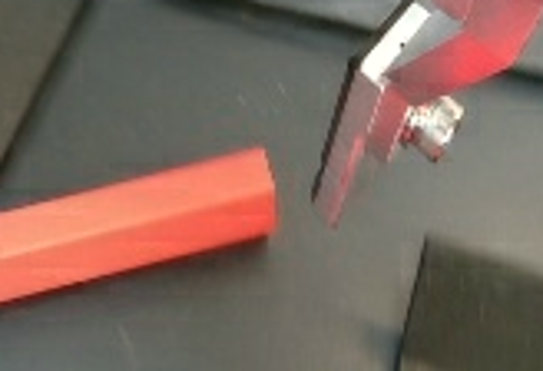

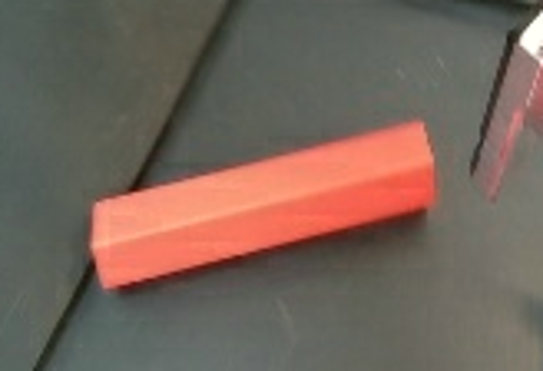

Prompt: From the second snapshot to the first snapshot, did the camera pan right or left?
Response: right

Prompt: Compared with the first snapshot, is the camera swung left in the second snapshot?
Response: yes

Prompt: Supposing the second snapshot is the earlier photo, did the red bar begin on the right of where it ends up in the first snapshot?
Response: yes

